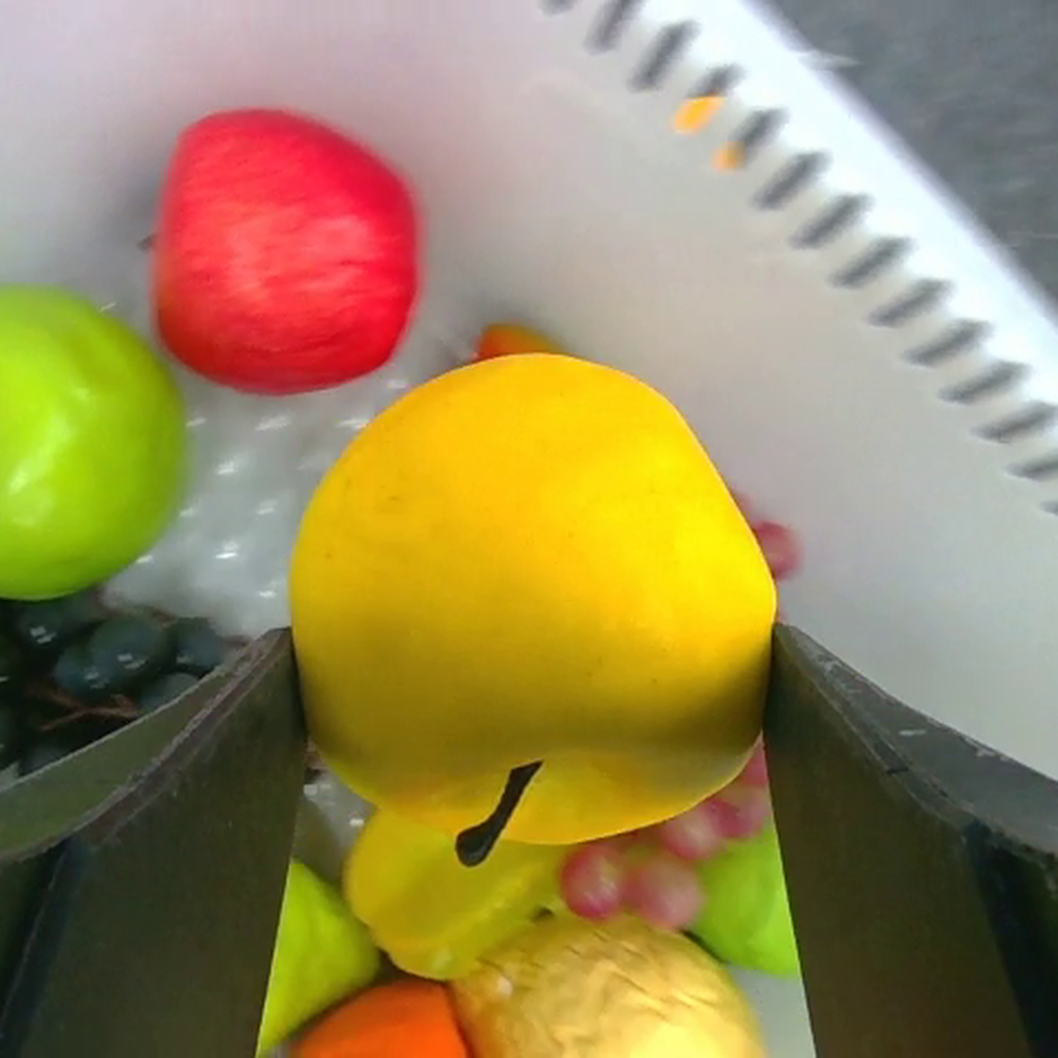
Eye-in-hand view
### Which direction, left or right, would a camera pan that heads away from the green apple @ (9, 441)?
Right

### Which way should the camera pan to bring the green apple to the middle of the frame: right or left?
Left

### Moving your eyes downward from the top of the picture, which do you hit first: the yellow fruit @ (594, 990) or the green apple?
The green apple

